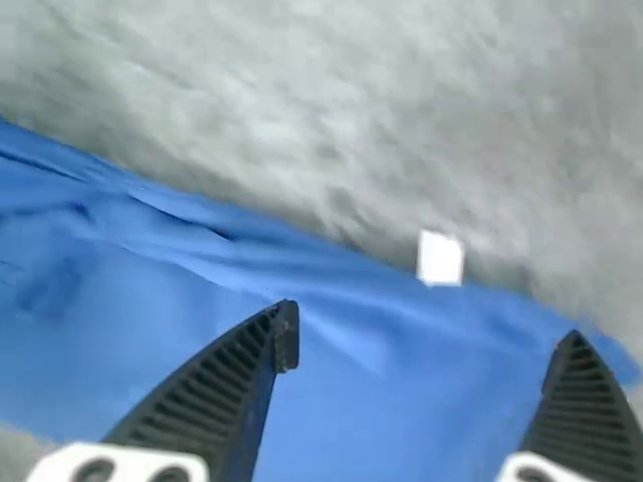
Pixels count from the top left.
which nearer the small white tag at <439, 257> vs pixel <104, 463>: pixel <104, 463>
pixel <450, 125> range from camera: 150 millimeters
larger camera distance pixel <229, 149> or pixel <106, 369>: pixel <106, 369>
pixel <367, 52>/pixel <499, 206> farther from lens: pixel <499, 206>
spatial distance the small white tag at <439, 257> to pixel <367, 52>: 76 millimeters
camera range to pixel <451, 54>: 141 millimeters
